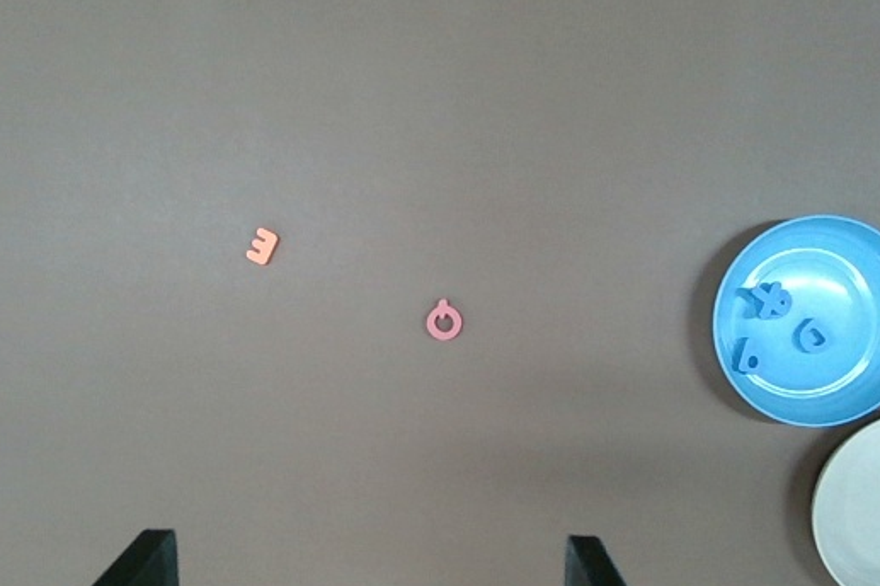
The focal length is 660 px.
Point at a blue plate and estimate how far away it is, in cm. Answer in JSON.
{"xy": [819, 326], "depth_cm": 63.2}
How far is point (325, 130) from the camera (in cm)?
63.0
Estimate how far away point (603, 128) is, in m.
0.629
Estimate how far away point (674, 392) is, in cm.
64.1
